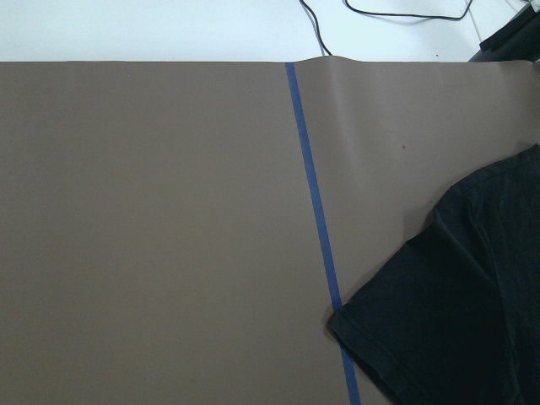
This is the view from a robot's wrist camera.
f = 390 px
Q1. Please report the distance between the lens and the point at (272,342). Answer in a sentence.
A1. The depth is 0.363m.

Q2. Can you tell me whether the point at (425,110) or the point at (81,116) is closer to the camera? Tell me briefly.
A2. Looks like the point at (81,116).

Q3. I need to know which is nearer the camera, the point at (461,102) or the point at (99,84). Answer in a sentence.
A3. The point at (99,84) is closer to the camera.

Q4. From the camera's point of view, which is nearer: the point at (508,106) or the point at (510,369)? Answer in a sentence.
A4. The point at (510,369) is in front.

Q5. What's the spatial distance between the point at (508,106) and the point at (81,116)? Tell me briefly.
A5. Straight line: 0.517m.

